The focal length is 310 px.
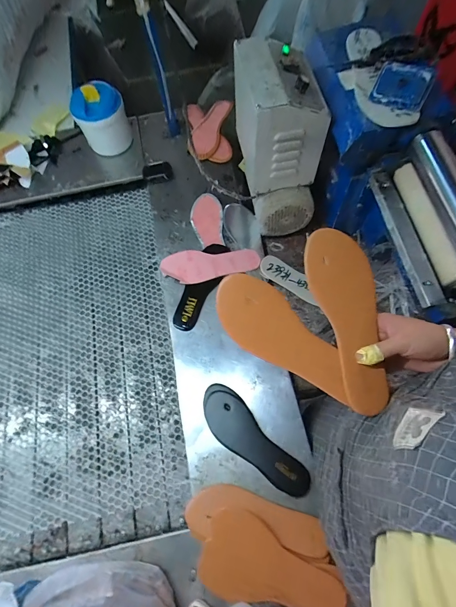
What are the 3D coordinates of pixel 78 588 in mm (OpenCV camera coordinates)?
(-234, 445, 488)

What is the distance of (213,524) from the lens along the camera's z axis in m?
0.534

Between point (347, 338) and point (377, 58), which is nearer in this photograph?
point (347, 338)

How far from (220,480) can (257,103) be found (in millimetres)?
679

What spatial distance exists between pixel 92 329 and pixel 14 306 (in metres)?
0.220

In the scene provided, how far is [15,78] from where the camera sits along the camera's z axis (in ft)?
3.199

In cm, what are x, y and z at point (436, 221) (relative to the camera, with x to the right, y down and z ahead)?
(35.4, -13.9, 52.9)

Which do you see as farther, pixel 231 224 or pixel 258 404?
pixel 231 224

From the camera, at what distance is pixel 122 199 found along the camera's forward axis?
0.907 meters

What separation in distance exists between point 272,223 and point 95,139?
0.572 m

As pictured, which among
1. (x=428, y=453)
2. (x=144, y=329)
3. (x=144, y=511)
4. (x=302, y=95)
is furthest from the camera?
(x=144, y=329)

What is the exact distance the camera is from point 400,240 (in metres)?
0.529

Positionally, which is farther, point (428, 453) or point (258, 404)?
point (258, 404)

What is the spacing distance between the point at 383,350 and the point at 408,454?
0.146 metres

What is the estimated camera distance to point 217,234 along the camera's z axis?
815mm

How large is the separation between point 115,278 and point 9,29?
844 mm

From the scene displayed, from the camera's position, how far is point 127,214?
2.921 feet

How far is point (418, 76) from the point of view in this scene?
48.1 centimetres

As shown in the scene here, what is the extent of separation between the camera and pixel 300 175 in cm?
67.8

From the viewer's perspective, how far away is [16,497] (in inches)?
24.83

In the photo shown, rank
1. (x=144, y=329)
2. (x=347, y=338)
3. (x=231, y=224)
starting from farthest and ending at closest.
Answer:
(x=231, y=224), (x=144, y=329), (x=347, y=338)

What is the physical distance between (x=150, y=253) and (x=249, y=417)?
0.486 m

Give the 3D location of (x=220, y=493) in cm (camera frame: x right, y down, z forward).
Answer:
(-1.3, 35.1, 57.6)
